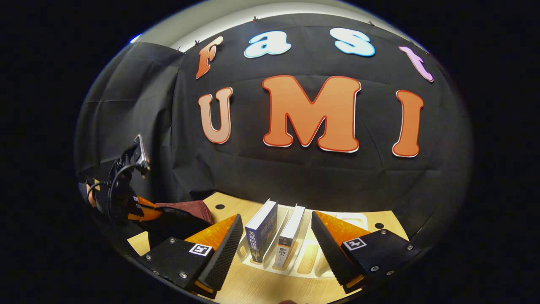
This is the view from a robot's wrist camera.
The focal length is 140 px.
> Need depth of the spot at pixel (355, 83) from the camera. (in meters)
0.366 m, roughly.
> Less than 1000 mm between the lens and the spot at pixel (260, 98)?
Yes
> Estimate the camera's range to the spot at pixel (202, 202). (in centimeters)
It's about 52.0 cm away.
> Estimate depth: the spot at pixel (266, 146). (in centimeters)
I'd say 58.3 cm.
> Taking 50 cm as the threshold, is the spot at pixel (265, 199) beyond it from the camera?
Yes
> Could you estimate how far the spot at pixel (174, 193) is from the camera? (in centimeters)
Maybe 64.8 cm.
